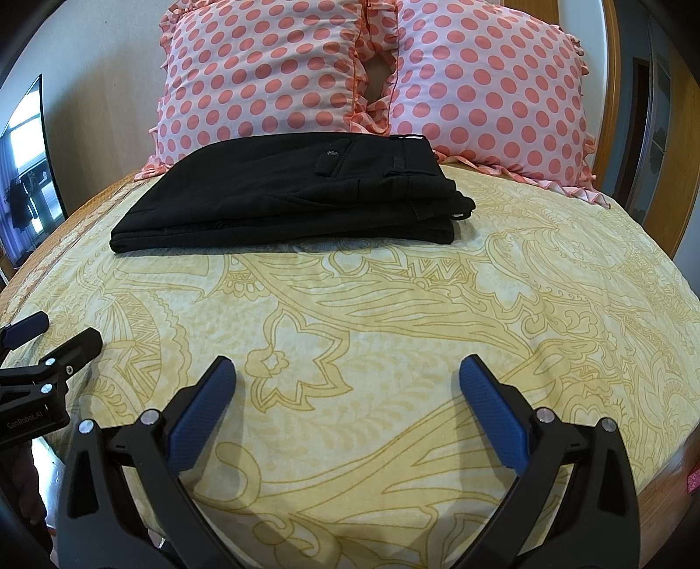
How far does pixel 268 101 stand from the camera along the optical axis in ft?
1.113

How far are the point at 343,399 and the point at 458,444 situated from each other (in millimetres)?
50

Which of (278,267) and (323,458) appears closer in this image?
(323,458)

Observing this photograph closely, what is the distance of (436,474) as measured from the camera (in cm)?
7.6

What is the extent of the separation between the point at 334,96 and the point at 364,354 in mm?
405

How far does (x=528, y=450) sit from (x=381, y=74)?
1.848 ft

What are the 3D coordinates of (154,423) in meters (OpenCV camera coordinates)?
(-0.058, 0.040, 0.056)

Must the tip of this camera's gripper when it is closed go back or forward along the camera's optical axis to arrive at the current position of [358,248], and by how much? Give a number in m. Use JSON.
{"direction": "forward", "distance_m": 0.051}

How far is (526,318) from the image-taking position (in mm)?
128

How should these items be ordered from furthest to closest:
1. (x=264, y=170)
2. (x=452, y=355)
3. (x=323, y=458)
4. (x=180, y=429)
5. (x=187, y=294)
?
(x=264, y=170) > (x=187, y=294) > (x=452, y=355) > (x=323, y=458) > (x=180, y=429)

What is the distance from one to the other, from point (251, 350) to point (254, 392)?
0.022m

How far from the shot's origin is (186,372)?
0.106m

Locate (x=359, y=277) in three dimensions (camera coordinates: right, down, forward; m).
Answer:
(0.006, -0.005, 0.157)

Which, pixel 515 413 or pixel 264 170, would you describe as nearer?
pixel 515 413

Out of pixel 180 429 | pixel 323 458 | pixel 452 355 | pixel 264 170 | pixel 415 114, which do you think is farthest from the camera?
pixel 415 114

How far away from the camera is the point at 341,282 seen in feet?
0.504

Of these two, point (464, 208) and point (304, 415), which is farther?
point (464, 208)

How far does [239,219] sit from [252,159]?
0.153m

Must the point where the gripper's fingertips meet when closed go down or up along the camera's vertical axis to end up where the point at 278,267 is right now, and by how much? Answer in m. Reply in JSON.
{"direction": "up", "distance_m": 0.049}

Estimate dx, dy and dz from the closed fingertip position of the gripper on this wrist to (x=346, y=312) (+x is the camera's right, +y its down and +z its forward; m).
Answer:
(-0.002, -0.023, 0.007)

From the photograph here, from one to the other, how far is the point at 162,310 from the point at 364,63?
51.0 centimetres

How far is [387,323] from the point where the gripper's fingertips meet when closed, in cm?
2.5

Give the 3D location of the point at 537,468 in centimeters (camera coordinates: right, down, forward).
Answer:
(4.6, 4.5, 4.2)

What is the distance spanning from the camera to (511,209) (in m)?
0.239

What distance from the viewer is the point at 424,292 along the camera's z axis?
0.147 metres

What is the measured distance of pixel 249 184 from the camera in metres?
0.220

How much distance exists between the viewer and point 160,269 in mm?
167
